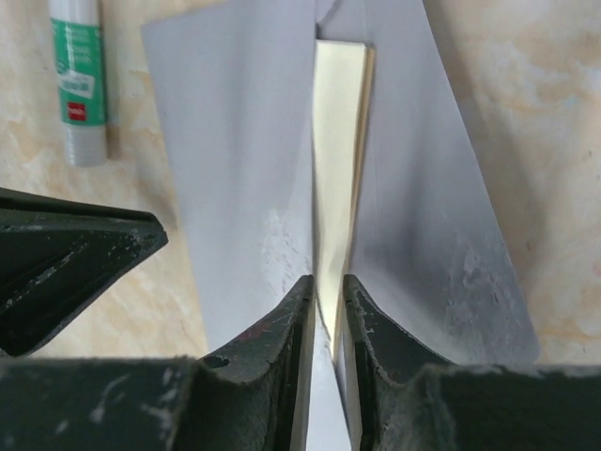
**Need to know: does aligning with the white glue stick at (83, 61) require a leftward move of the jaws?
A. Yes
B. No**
A.

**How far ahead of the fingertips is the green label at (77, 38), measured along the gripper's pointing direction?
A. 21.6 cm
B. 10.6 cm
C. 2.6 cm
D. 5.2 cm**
B.

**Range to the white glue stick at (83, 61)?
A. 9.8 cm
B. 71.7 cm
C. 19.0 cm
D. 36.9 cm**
C.

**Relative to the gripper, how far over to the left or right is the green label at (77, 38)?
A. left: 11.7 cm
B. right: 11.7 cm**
A.

